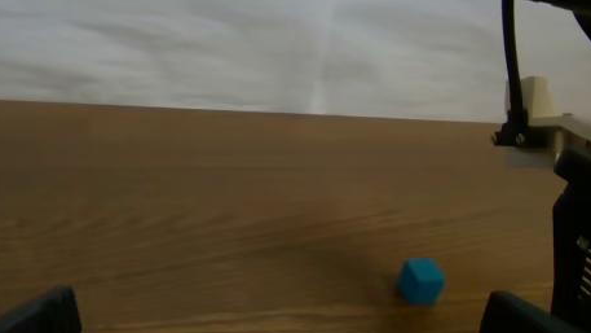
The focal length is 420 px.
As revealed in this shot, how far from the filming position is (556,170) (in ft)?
0.689

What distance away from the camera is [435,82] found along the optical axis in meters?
0.727

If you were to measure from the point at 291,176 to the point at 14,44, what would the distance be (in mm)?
396

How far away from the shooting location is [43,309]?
0.084 m

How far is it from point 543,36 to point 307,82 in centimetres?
42.9

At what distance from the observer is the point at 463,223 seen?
0.487 metres

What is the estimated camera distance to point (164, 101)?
616 millimetres

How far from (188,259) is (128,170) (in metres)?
0.156

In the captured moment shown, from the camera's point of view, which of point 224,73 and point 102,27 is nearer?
point 102,27

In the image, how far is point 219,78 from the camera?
620 millimetres

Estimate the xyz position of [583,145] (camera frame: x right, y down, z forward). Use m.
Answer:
(0.146, -0.011, 0.219)

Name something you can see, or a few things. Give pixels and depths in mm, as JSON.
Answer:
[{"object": "blue cube", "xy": [420, 280], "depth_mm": 352}]

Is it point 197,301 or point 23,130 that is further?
point 23,130

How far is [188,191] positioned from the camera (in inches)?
17.43

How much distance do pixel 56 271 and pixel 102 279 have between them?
0.037 meters

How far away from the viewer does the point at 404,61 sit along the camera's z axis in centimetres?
68.9

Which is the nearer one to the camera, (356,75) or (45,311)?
(45,311)

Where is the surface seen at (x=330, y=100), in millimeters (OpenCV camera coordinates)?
(57, -108, 690)
